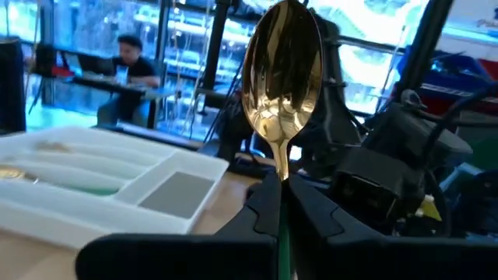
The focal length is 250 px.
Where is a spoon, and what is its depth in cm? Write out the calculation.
Position in the image: (281, 80)
Opposite edges: (241, 81), (318, 96)
Apparent size = √((318 - 241)² + (96 - 81)²) = 78 px
Real size ≈ 3.6 cm
Depth = focal length · real size / apparent size = 250 · 3.6 / 78 = 11.5 cm
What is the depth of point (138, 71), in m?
2.43
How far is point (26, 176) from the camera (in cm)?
38.8
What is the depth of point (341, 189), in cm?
20.1
